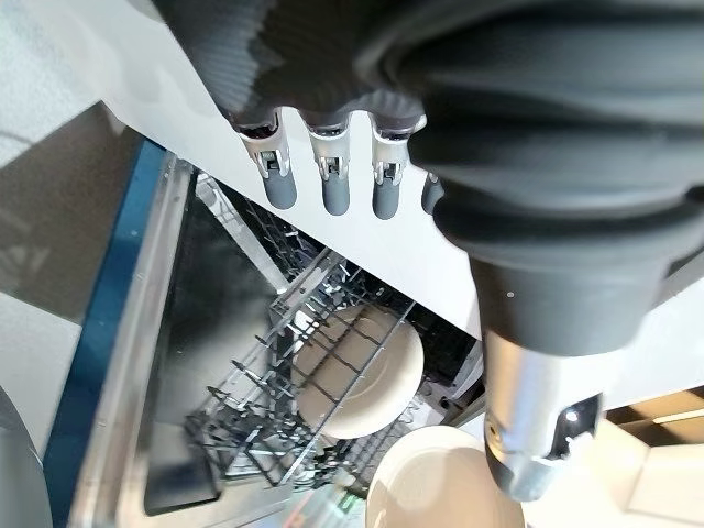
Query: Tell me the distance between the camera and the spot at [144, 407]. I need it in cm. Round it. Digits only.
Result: 32
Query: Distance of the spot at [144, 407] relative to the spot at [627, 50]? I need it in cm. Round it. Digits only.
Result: 39
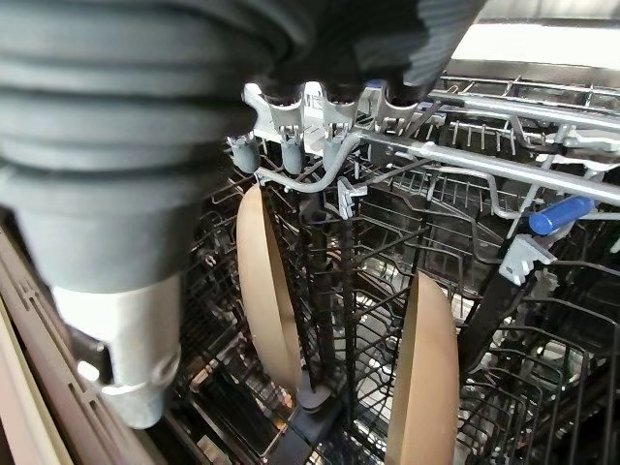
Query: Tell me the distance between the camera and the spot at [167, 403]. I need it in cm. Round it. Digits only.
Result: 9
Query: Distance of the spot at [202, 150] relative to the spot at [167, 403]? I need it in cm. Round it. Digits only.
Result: 7
